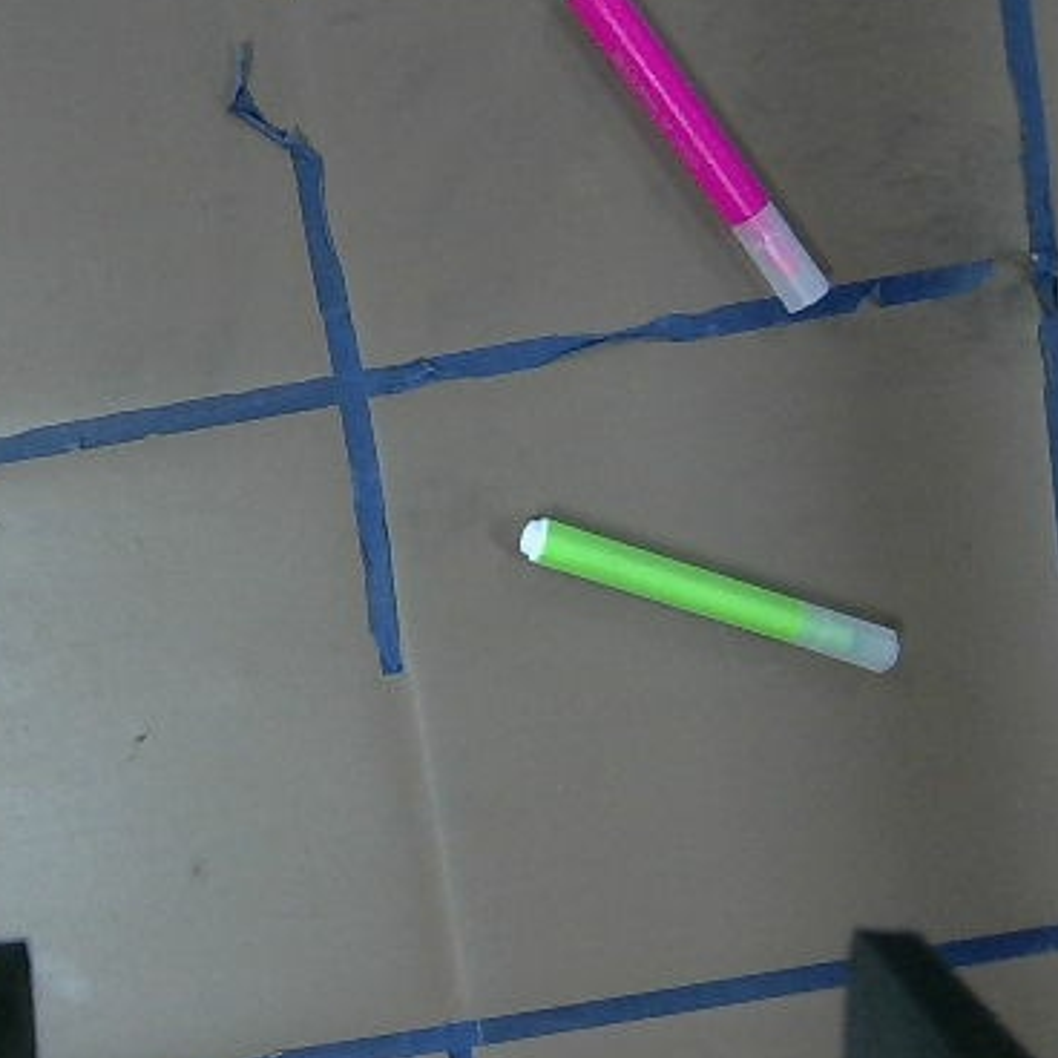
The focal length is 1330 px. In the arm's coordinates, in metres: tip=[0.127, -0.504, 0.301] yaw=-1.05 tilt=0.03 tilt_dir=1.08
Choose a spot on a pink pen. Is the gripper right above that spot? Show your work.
Pink pen: at (605, 10)
Where the gripper would land: (384, 594)
Offset right in the picture ≈ 0.072 m
Offset up in the picture ≈ 0.193 m
Picture right, in the arm's axes = (cos(yaw), sin(yaw)) = (cos(-1.05), sin(-1.05)) = (0.498, -0.867)
Picture up, in the arm's axes = (-sin(yaw), cos(yaw)) = (0.867, 0.498)
Move = offset right × picture right + offset up × picture up = 0.072 × (0.498, -0.867) + 0.193 × (0.867, 0.498) = (0.203, 0.034) m
Target = tip + move = (0.127, -0.504) + (0.203, 0.034) = (0.330, -0.470) m
Length of the move = √(0.203² + 0.034²) = 0.206 m
Lined up (within 0.02 m)? 0.206 ≥ 0.02, so no
